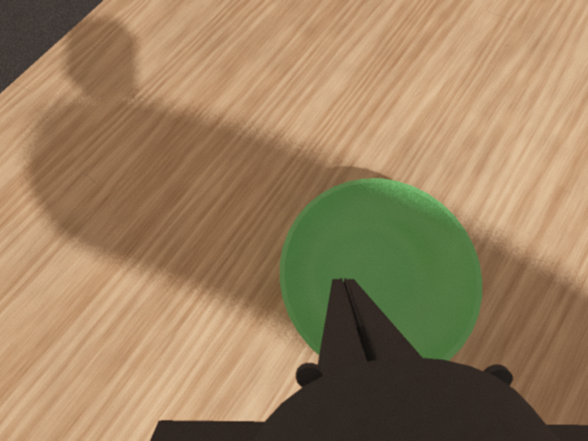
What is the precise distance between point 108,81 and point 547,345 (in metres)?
0.366

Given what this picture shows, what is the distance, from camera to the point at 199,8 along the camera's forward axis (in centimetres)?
27.3

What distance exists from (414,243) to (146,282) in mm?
181

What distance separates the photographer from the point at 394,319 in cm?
20.0

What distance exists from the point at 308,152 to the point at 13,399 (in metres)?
0.248

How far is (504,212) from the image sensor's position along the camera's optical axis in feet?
0.732

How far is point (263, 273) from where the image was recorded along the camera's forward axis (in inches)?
8.35

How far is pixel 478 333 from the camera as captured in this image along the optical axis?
202mm

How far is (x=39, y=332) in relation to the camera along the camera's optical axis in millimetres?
202

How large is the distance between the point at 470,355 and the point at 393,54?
0.229m

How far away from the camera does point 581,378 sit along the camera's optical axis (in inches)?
7.67

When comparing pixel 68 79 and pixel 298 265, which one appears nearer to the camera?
pixel 298 265

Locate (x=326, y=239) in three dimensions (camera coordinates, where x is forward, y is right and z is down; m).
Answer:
(0.212, 0.022, 0.013)

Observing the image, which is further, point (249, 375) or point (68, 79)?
point (68, 79)

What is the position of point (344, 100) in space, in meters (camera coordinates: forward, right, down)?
(0.248, 0.040, -0.094)

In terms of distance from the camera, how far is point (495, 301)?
0.679 ft
